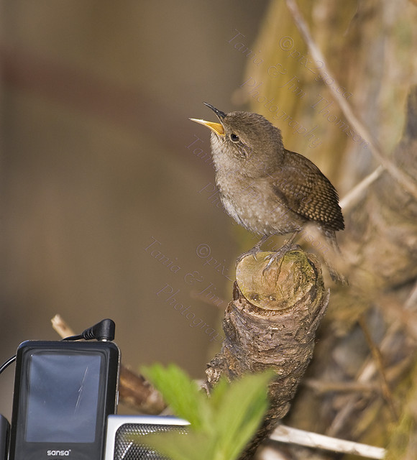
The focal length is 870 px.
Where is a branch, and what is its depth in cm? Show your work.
Position in the image: (272, 328)
Edge pixels: (243, 458), (289, 251)
Size in the image = sqrt((289 - 243)**2 + (458 - 251)**2) = 212 px
Real size ~ 9.8 cm
Distance = focal length * real size / size in the image = 870 * 9.8 / 212 = 40.2 cm
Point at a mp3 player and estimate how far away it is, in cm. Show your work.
Position in the image: (62, 399)
Edge pixels: (38, 458), (85, 342)
Size in the image = sqrt((85 - 38)**2 + (458 - 342)**2) = 125 px
Real size ~ 5.3 cm
Distance = focal length * real size / size in the image = 870 * 5.3 / 125 = 36.9 cm
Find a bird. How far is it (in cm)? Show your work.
Position in the image: (270, 182)
Edge pixels: (204, 102), (345, 280)
Size in the image = sqrt((345 - 204)**2 + (280 - 102)**2) = 227 px
Real size ~ 12.8 cm
Distance = focal length * real size / size in the image = 870 * 12.8 / 227 = 49.1 cm
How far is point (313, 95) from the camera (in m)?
0.636
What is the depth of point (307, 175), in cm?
48.8
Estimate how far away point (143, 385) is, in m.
0.533
